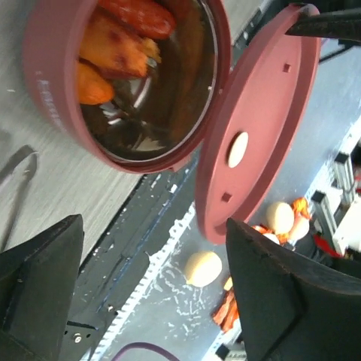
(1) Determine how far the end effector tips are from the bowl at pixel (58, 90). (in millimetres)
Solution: 101 millimetres
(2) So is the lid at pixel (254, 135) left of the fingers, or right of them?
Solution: right
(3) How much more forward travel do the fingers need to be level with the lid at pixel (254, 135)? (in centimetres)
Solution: 6.6 centimetres
